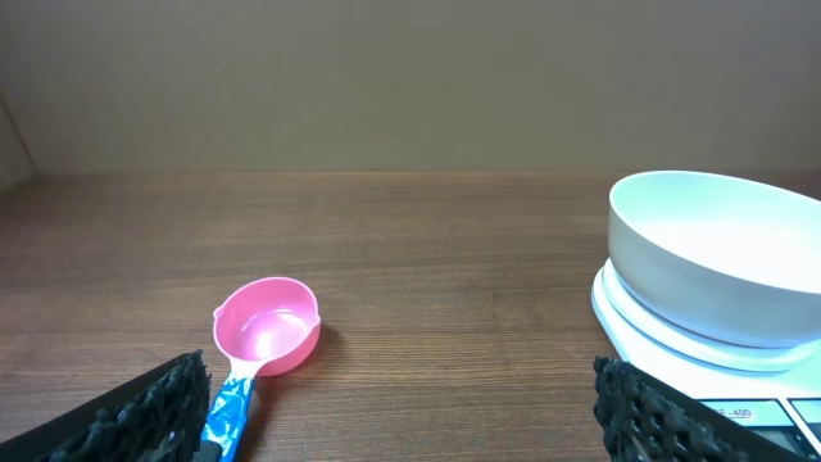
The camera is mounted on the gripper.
Query: In the wrist view, how should the gripper be shifted to sit in line with the white scale at (x=757, y=384) in mm?
Result: Move 224 mm to the right and 133 mm down.
Query: How far apart are the fingertips and the white bowl at (x=716, y=232) in mm?
Result: Distance is 374 mm.
Query: Distance of the round pink plastic scoop at (x=266, y=318) from the lens in mm?
Result: It's 332 mm away.
